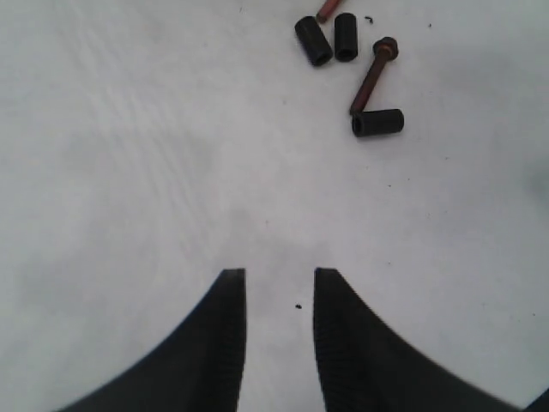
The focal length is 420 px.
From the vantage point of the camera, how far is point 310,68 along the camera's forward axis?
0.309 metres

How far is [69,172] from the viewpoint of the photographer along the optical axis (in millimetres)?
244

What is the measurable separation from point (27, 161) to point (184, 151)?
86mm

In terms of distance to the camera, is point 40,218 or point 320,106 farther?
point 320,106

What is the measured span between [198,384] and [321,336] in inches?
1.80

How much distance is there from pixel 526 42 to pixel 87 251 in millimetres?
386

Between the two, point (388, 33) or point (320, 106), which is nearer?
point (320, 106)

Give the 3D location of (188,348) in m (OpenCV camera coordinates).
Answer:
(-0.016, 0.029, 0.077)

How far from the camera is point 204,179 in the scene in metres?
0.261

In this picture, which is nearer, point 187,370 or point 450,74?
point 187,370

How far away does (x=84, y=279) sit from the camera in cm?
22.6

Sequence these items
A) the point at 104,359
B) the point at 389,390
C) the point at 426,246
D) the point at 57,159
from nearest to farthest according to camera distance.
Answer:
the point at 389,390
the point at 104,359
the point at 57,159
the point at 426,246

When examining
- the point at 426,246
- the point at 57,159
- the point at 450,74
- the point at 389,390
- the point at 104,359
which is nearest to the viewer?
the point at 389,390

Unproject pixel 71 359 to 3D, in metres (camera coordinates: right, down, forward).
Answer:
(-0.101, 0.085, 0.212)

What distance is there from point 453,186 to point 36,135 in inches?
10.66

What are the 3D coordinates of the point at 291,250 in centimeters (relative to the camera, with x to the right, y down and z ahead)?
(1.0, 3.8, 25.7)

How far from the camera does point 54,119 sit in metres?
0.253

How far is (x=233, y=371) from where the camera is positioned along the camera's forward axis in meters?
0.094

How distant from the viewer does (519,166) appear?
1.055ft

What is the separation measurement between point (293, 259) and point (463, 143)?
162 millimetres

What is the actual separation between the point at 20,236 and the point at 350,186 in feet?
0.639

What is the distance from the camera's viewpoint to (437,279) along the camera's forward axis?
0.273 meters

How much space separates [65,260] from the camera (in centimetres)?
22.7
